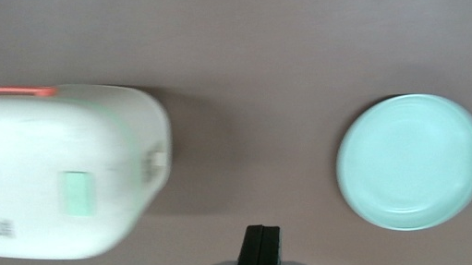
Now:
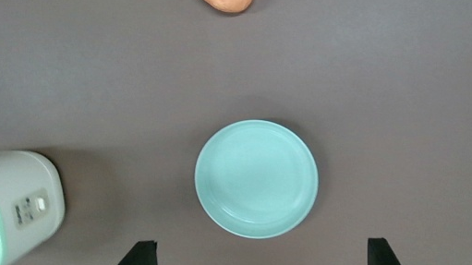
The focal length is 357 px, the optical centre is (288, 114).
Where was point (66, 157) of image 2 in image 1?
[178, 102]
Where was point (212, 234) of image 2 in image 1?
[338, 218]
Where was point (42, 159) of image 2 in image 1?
[154, 102]
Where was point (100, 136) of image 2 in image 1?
[227, 83]
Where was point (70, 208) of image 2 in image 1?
[173, 164]
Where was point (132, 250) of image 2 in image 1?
on the gripper
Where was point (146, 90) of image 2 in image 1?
[297, 37]
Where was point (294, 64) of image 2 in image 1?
out of view
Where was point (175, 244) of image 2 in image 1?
[291, 222]
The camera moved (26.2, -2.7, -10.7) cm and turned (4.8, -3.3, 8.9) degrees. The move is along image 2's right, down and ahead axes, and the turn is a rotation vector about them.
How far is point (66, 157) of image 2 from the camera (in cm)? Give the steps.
Match in image 1: (178, 102)
Lens distortion: small
With the camera's turn undone = (178, 102) rotated by (-4.8, 3.3, -8.9) degrees = (202, 147)
Parallax in x = 202 − 66 = 136 px
Pixels from centre = 202 − 288 = -86 px
Depth = (focal length × move right − pixels from centre × move ahead) / parallax = (357 × 26.2 − (-86) × (-10.7)) / 136 = (9353.4 − 920.2) / 136 = 8433.2 / 136 = 62.0 cm
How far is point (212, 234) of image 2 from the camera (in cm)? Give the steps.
Match in image 1: (338, 218)
Lens distortion: small
With the camera's turn undone = (338, 218) rotated by (-4.8, 3.3, -8.9) degrees = (379, 242)
Parallax in x = 379 − 212 = 167 px
Pixels from centre = 379 − 288 = 91 px
Depth = (focal length × move right − pixels from centre × move ahead) / parallax = (357 × 26.2 − 91 × (-10.7)) / 167 = (9353.4 − (-973.7)) / 167 = 10327.1 / 167 = 61.8 cm
